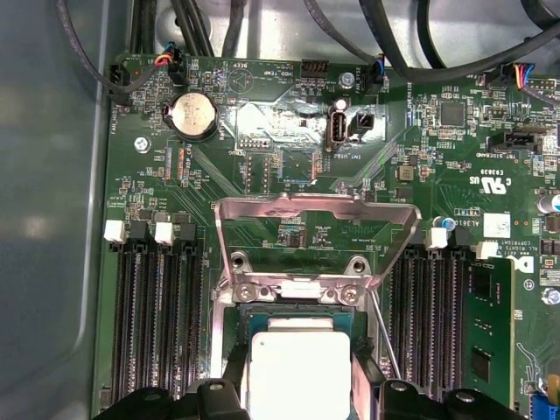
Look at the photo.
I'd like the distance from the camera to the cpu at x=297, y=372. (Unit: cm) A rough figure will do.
14 cm
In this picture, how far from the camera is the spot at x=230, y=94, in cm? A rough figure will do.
16 cm
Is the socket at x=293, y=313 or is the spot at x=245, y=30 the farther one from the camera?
the spot at x=245, y=30
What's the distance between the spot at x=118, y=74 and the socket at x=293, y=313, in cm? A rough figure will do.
13 cm
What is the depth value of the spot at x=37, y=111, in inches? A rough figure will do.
5 in
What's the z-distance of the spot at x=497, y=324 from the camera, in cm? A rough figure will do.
14 cm
